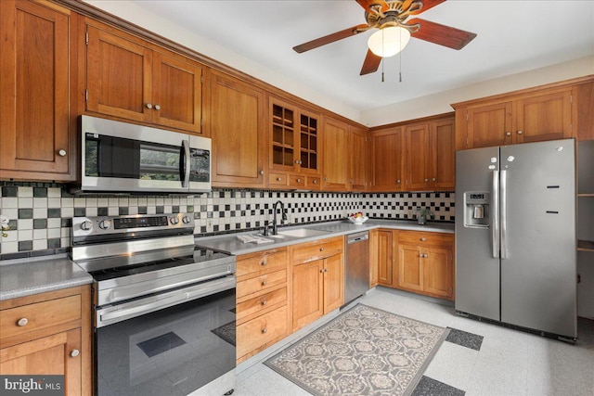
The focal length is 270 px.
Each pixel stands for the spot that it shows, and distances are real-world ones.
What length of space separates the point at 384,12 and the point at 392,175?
8.38 feet

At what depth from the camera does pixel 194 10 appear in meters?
2.06

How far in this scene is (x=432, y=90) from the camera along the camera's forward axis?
11.8ft

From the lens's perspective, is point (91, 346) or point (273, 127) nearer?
point (91, 346)

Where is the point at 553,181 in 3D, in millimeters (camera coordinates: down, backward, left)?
(-148, -2383, -2273)

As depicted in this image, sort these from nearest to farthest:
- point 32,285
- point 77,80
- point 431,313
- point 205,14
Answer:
point 32,285 → point 77,80 → point 205,14 → point 431,313

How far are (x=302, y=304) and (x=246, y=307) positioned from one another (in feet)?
2.18

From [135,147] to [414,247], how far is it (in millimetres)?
3095

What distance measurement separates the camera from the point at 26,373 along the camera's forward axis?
1.13m

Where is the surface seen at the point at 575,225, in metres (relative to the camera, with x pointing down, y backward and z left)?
(0.24, -2.31, -2.39)

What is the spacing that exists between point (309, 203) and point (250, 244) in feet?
5.21

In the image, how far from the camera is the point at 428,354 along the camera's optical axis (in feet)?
7.16

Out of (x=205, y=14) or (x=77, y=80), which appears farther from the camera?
(x=205, y=14)

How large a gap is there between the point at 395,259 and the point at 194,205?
2545 mm

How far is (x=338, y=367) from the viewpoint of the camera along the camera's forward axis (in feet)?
6.60

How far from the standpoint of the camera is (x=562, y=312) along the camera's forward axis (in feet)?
7.71

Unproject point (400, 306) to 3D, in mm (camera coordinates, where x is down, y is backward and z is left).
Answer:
(1268, -3141, -1208)

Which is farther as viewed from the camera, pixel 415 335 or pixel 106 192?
pixel 415 335

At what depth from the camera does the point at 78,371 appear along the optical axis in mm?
1247

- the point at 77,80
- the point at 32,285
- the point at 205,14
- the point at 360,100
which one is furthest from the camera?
the point at 360,100

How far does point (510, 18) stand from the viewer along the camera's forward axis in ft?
6.91

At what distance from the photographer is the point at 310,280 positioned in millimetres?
2527

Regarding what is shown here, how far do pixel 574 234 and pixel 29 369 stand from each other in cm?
372
